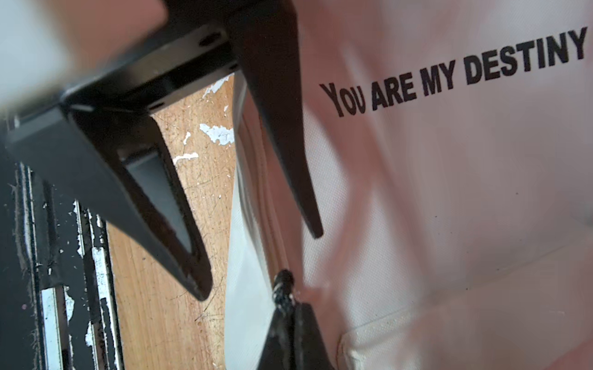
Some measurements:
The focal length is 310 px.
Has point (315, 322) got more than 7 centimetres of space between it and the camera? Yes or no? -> yes
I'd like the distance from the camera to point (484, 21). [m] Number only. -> 0.193
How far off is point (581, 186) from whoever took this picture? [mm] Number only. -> 214
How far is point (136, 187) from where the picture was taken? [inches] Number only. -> 4.0
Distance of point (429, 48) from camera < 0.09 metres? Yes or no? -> no
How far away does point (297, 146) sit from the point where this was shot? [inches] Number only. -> 4.1
